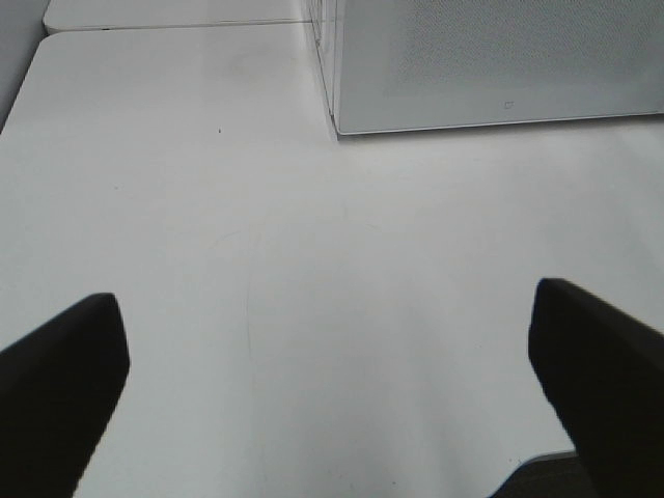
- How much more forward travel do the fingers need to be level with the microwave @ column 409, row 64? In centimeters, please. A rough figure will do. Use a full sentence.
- The remaining forward travel before the fingers are even with the microwave @ column 409, row 64 is 39 centimeters.
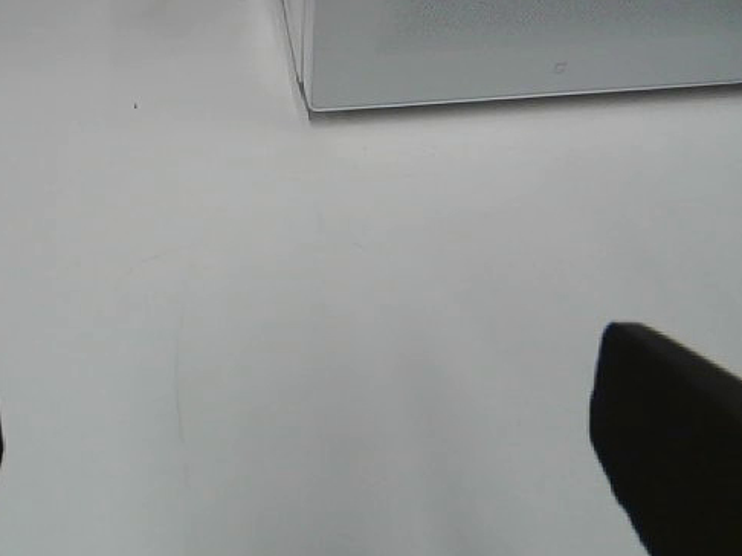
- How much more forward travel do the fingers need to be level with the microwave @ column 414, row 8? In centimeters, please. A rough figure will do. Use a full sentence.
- The remaining forward travel before the fingers are even with the microwave @ column 414, row 8 is 39 centimeters.
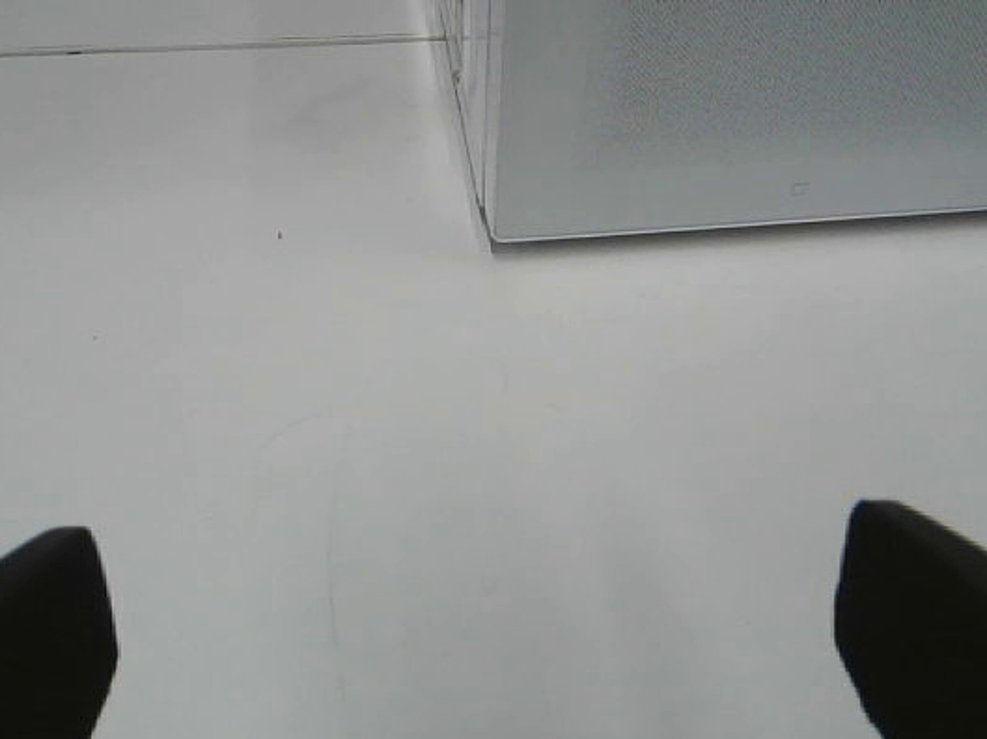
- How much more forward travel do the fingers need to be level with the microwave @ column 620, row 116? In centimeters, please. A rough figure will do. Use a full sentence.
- The remaining forward travel before the fingers are even with the microwave @ column 620, row 116 is 38 centimeters.
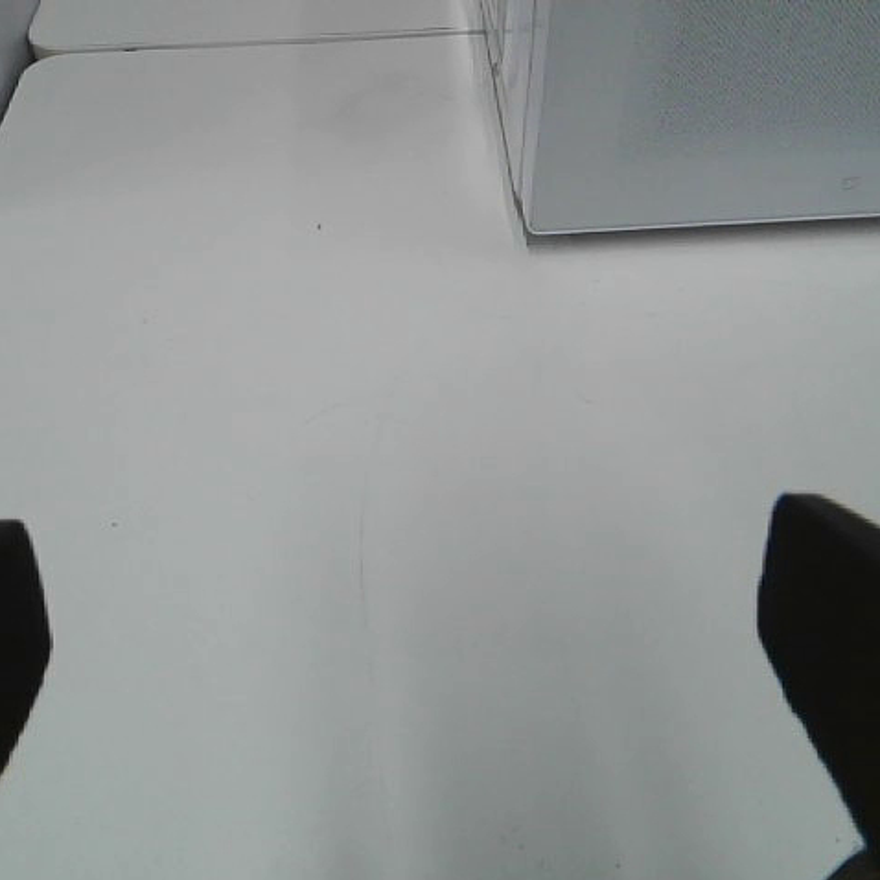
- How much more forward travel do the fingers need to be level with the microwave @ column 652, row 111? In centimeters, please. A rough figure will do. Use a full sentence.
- The remaining forward travel before the fingers are even with the microwave @ column 652, row 111 is 38 centimeters.
